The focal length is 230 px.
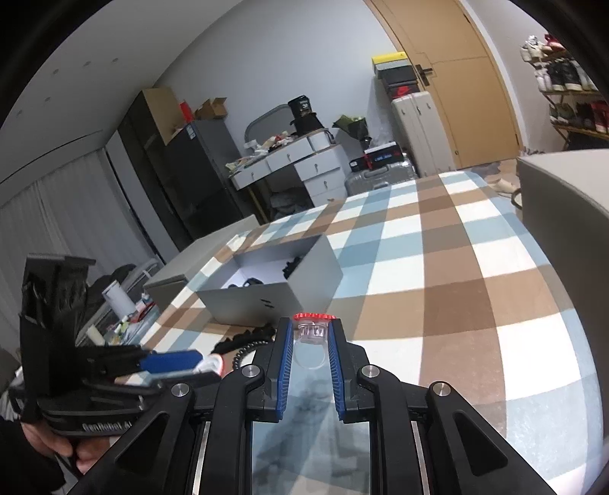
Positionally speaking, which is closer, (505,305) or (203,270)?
(505,305)

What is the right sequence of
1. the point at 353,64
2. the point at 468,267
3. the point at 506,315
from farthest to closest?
the point at 353,64
the point at 468,267
the point at 506,315

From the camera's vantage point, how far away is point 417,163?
1.400 meters

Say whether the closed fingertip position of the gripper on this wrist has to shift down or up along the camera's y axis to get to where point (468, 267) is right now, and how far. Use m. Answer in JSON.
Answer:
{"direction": "up", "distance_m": 0.033}

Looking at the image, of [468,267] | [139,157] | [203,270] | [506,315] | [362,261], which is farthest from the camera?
[139,157]

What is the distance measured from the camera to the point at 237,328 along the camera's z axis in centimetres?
30.6

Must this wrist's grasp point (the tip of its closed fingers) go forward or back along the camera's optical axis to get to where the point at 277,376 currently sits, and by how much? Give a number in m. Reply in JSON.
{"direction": "back", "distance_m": 0.052}

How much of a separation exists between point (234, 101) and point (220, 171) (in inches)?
32.93

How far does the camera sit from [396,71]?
3.786ft

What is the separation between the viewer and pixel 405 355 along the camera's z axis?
0.163 meters

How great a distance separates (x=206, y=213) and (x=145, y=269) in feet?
3.022

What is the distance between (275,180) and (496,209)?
2.270 meters

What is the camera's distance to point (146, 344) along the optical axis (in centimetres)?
39.1

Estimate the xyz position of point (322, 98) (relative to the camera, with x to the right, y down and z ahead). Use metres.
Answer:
(0.101, -1.497, 1.728)

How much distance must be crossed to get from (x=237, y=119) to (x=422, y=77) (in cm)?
185.3

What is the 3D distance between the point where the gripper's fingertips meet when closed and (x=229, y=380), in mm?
65

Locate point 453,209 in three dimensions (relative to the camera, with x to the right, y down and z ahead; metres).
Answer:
(0.225, -0.086, 0.317)

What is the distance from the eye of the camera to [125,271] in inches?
72.41

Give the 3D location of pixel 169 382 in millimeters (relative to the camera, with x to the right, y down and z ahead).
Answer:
(-96, 80, 123)

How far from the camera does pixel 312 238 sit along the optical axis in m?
0.292

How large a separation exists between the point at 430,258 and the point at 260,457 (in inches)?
10.36

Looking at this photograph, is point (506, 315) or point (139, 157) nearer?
point (506, 315)

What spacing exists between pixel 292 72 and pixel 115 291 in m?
2.236

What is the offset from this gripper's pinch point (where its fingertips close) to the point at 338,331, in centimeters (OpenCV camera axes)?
(1.2, -0.5, -2.2)

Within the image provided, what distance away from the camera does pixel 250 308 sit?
0.872ft

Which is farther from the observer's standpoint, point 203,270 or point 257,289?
point 203,270

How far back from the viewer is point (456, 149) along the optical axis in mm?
1630
